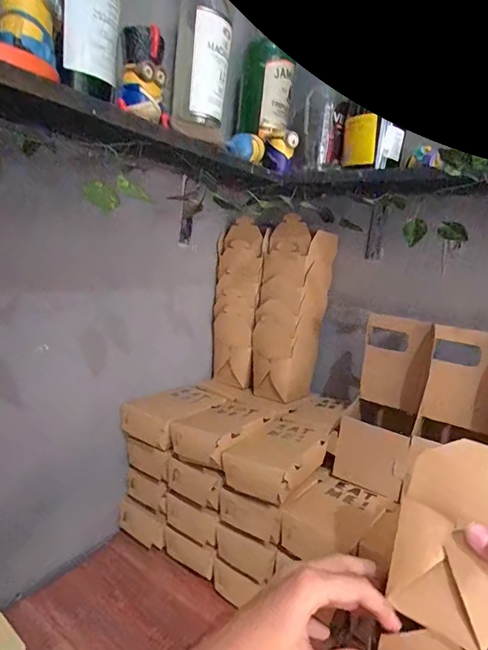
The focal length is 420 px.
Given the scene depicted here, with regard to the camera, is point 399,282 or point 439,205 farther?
point 399,282

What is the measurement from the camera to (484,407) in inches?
21.87

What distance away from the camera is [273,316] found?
2.287ft

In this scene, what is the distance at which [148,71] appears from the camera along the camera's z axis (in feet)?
1.33

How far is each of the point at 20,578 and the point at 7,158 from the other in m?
0.52

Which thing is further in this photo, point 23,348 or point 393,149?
point 393,149

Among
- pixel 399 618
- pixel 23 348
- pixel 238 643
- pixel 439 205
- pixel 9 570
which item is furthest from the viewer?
pixel 439 205

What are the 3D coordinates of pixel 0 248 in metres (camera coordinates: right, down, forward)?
(-0.232, -0.073, 0.400)

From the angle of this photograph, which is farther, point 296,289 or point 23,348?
point 296,289

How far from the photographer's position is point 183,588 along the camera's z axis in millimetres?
591

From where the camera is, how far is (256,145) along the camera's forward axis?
599mm

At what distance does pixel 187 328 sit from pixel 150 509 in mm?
289

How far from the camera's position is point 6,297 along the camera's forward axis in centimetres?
43.7

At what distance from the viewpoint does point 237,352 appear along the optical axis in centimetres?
74.5

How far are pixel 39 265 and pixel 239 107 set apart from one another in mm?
430

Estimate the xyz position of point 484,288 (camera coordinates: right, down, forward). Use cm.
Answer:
(36.9, -5.6, 64.4)

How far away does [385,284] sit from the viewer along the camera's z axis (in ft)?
2.33

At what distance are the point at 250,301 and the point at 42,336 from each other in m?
0.34

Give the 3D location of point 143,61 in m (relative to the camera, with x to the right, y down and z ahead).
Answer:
(-0.096, -0.250, 0.399)

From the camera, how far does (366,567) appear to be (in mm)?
350

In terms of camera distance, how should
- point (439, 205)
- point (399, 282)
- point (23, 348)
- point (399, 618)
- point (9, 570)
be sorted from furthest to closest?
1. point (399, 282)
2. point (439, 205)
3. point (9, 570)
4. point (23, 348)
5. point (399, 618)

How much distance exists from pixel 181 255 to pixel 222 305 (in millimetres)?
118

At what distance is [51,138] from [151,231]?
23.8 cm
